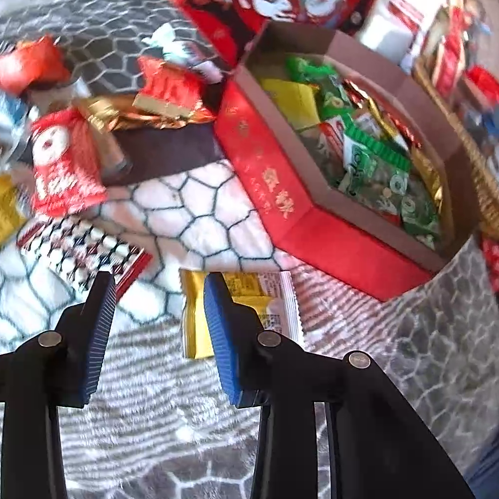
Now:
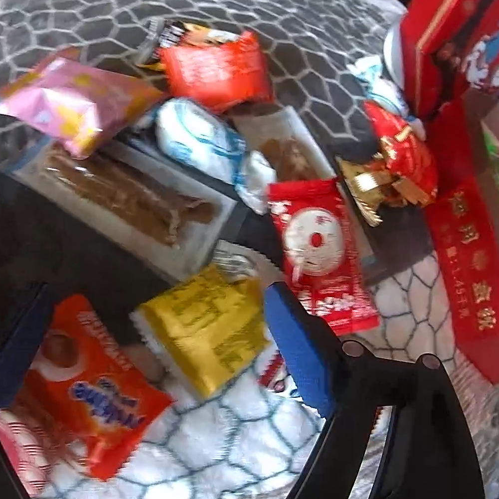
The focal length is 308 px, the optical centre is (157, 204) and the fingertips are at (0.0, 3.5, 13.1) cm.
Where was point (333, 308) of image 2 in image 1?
[60, 186]
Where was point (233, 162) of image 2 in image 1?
[13, 115]
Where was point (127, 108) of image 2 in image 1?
out of view
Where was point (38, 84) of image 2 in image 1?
out of view
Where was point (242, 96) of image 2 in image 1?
[31, 78]
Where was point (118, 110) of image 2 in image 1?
out of view
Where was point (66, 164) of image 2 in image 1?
out of view
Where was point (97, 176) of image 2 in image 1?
out of view
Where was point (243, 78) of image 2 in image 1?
[32, 67]
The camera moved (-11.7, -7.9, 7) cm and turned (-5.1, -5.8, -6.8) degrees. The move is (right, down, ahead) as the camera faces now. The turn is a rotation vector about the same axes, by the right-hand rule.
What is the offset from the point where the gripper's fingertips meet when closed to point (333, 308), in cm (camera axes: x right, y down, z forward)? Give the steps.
Same point in image 1: (60, 186)
Lens distortion: too large to triangulate
Depth ~ 11.3 cm
Right of the camera ~ 7.6 cm
Down from the camera ~ 4.5 cm
From the fingertips = (right, down, depth) - fingertips = (7.6, 4.5, 11.3) - (0.0, 3.5, 13.1) = (7.6, 1.0, -1.8) cm
If I closed now, would that point be between the fingertips? no
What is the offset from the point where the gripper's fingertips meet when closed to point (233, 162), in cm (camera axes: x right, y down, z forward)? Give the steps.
Same point in image 1: (13, 115)
Lens distortion: too large to triangulate
Depth ~ 14.5 cm
Right of the camera = (x - centre x) * depth / focal length = (233 - 157) * 14.5 / 308 = 3.6 cm
Down from the camera = (y - centre y) * depth / focal length = (162 - 204) * 14.5 / 308 = -2.0 cm
From the fingertips = (right, down, depth) - fingertips = (3.6, -2.0, 14.5) - (0.0, 3.5, 13.1) = (3.6, -5.5, 1.4) cm
If I closed now, would that point be between the fingertips? no
